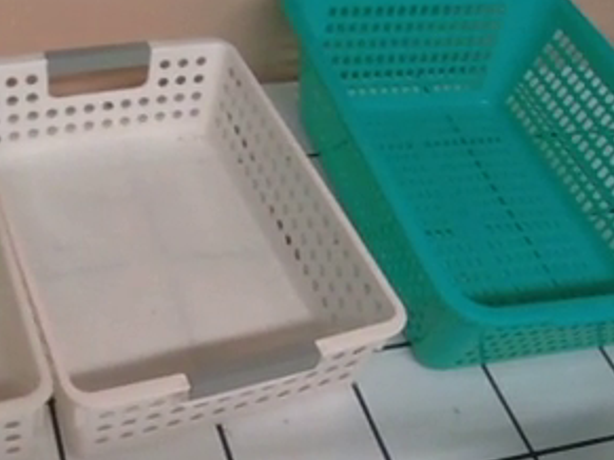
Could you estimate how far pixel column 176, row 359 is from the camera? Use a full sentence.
Measured from the camera, pixel column 176, row 359 is 53.7 cm away.

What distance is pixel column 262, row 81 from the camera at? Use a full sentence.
The depth of pixel column 262, row 81 is 79.1 cm.

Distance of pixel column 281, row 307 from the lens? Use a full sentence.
Looking through the camera, pixel column 281, row 307 is about 58.9 cm away.

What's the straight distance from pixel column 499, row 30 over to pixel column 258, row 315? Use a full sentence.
The distance of pixel column 499, row 30 from pixel column 258, row 315 is about 36.9 cm.

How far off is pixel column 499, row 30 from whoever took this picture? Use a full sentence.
The camera sees pixel column 499, row 30 at a depth of 78.6 cm.

